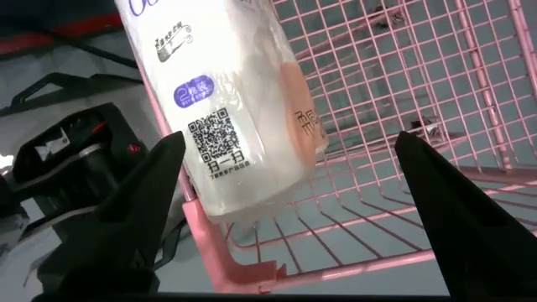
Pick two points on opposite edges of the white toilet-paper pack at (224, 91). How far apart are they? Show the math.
Real span ≈ 10.8 cm
Edge pixels: (165, 118), (295, 60)
Span in the image = √((295 - 165)² + (118 - 60)²) = 142 px
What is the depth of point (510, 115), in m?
0.852
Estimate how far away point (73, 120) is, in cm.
71.2
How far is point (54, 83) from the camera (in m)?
0.708
